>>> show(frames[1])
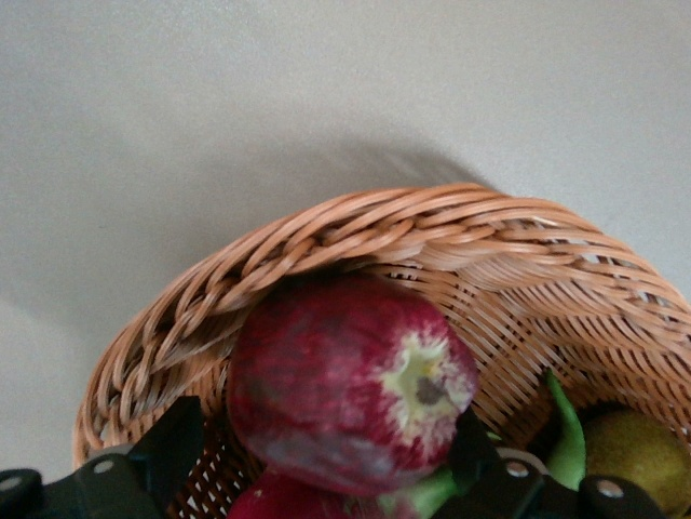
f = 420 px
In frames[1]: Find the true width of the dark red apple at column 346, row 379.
7.2 cm
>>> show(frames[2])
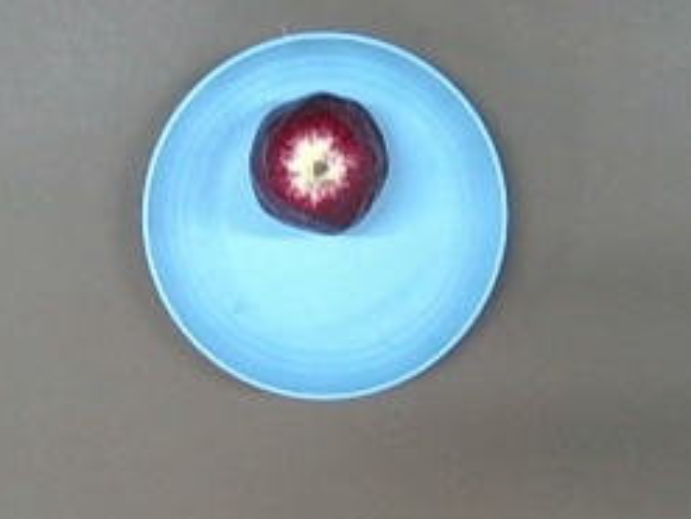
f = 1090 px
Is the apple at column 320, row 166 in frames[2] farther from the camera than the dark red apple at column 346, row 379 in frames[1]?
yes
